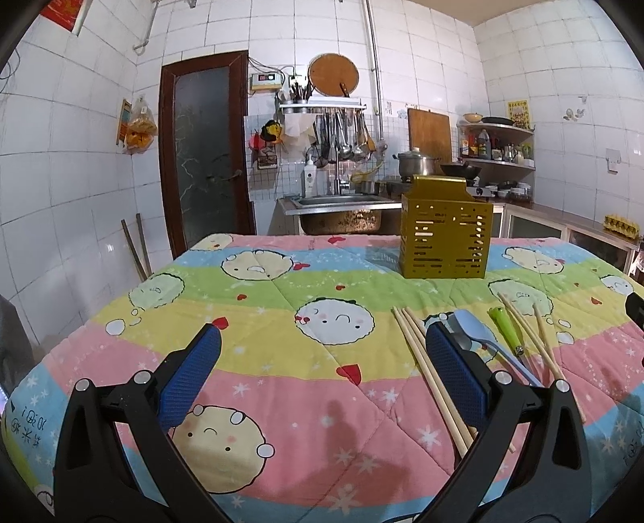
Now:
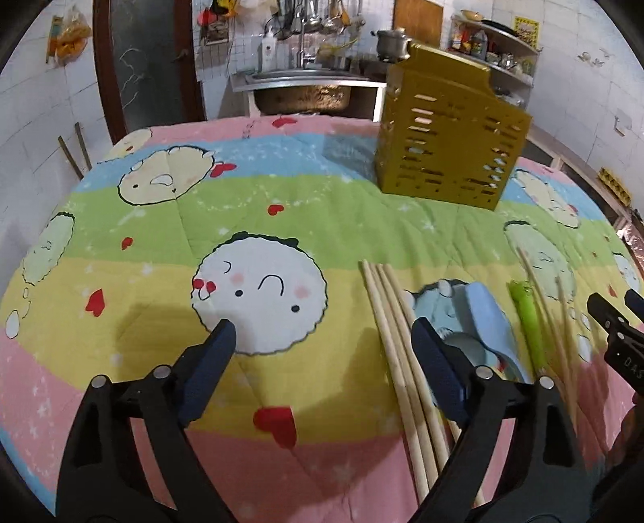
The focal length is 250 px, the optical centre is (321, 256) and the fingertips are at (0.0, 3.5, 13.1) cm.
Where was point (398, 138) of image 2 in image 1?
[410, 242]
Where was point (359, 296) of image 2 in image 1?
[392, 322]
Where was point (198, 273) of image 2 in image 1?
[297, 314]
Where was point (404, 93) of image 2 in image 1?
[410, 212]
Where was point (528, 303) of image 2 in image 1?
[502, 316]
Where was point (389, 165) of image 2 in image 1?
[407, 260]
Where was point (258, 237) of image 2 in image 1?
[332, 299]
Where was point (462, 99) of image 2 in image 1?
[443, 209]
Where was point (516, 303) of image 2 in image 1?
[494, 319]
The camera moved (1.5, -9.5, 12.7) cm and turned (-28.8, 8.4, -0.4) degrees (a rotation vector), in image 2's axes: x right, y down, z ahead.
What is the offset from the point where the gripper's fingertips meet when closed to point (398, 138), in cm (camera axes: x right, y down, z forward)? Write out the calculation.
Same point in image 1: (410, 242)
Lens distortion: too large to triangulate
Estimated depth ≈ 20.5 cm
Right of the camera ≈ 7.1 cm
Down from the camera ≈ -10.9 cm
From the fingertips = (right, down, depth) − fingertips = (7.1, -10.9, 20.5) − (0.0, 3.5, 13.1) = (7.1, -14.4, 7.4) cm
Between the fingers? no
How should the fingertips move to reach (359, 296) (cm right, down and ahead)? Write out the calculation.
Same point in image 1: (392, 322)
Lens distortion: small
With the camera's turn undone = (392, 322) rotated by (28.8, -8.4, 0.4) degrees = (353, 194)
Parallax in y = 194 − 296 = -102 px
Pixels from centre = 194 − 256 = -62 px
Depth = (focal length × move down − pixels from centre × move ahead) / parallax = (250 × (-9.5) − (-62) × 12.7) / (-102) = (-2375 − (-787.4)) / (-102) = -1587.6 / (-102) = 15.6 cm
Right of the camera = (x − centre x) × depth / focal length = (359 − 321) × 15.6 / 250 = 2.4 cm
Down from the camera = (y − centre y) × depth / focal length = (296 − 256) × 15.6 / 250 = 2.5 cm
From the fingertips = (right, down, depth) − fingertips = (2.4, 2.5, 15.6) − (0.0, 3.5, 13.1) = (2.4, -1.0, 2.5) cm
Between the fingers? no
